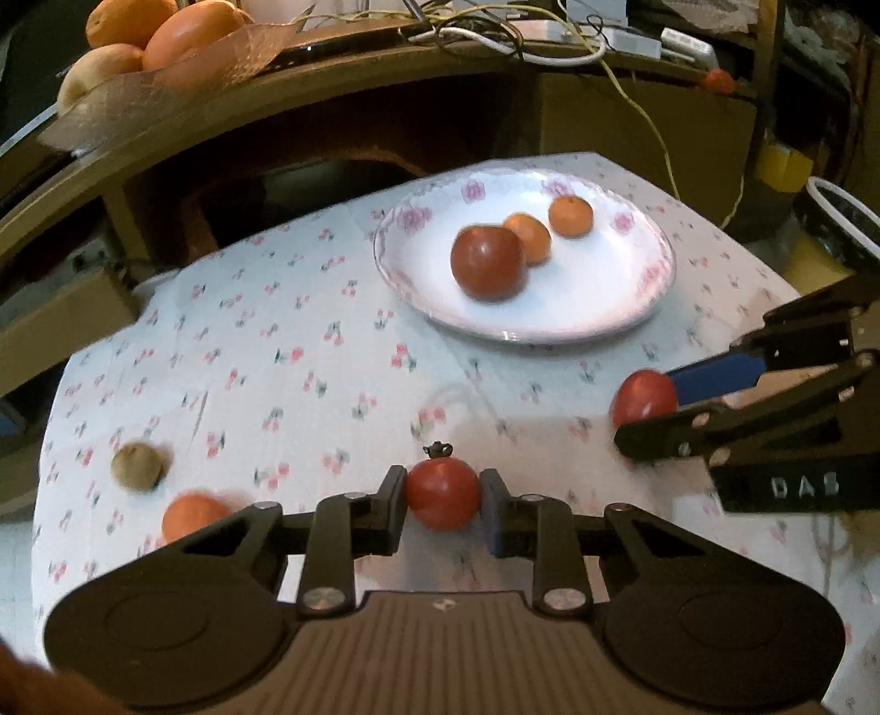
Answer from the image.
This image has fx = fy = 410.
closest to lens, the small brown fruit at (136,466) or the round tomato at (443,494) ... The round tomato.
nearer the camera, the cherry-print tablecloth at (308,341) or the small orange fruit at (193,515) ... The small orange fruit.
the round tomato at (443,494) width across ... 26 millimetres.
